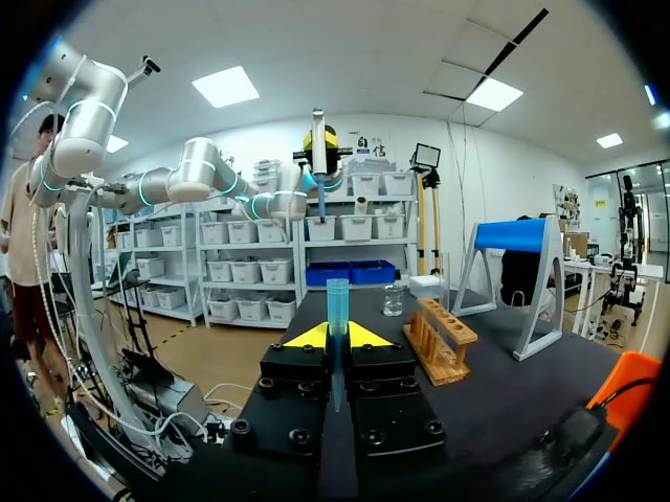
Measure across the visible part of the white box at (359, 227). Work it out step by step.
True size: about 25.9 cm
Edges: (342, 227), (371, 227)
Apparent size = 371 - 342 = 29 px
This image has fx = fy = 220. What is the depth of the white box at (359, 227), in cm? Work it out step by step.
Depth = focal length * true size / apparent size = 220 * 25.9 / 29 = 196.5 cm
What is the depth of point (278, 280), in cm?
211.3
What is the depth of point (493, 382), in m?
0.239
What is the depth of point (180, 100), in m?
1.655
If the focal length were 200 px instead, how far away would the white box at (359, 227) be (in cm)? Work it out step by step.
Depth = focal length * true size / apparent size = 200 * 25.9 / 29 = 178.6 cm
